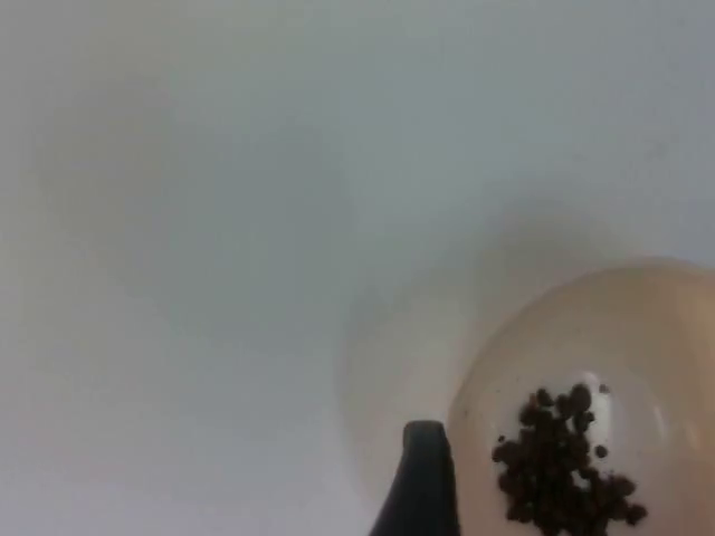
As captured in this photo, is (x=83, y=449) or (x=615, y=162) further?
(x=615, y=162)

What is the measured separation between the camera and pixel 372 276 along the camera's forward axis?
0.948 ft

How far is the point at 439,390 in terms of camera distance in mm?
289

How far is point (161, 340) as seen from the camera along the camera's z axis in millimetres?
279

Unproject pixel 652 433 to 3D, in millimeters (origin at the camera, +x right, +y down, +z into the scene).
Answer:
(123, 65, 292)

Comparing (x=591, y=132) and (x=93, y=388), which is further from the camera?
(x=591, y=132)

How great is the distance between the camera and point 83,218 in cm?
27.8

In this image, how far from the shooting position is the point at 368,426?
286mm

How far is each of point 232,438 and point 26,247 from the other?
112mm

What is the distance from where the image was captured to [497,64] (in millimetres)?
298

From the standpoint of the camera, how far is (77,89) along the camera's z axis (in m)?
0.280

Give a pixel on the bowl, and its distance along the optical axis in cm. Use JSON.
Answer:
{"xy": [649, 334], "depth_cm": 29.0}

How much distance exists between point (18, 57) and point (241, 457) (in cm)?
18.5

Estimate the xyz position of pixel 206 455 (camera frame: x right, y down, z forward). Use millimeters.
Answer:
(-63, 71, 279)

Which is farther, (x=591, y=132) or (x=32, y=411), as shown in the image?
(x=591, y=132)

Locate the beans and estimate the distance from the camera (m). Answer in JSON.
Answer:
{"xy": [560, 470], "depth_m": 0.287}

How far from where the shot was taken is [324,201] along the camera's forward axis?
0.288 metres

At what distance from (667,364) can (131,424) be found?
22.1 cm

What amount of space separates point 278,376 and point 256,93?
119 millimetres
